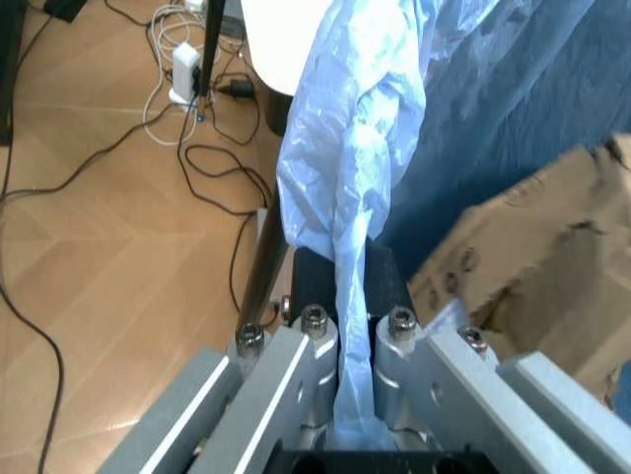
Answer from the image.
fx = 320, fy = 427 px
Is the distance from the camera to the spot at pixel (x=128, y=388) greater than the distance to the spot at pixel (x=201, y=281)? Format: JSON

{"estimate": false}

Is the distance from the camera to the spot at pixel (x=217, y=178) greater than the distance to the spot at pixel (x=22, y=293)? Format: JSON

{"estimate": true}

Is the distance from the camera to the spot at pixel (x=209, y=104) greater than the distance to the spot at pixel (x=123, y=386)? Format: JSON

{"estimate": true}

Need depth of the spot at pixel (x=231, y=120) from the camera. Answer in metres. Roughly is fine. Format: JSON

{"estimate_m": 1.25}

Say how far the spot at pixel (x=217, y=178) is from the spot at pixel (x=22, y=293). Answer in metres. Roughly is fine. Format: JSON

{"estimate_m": 0.58}

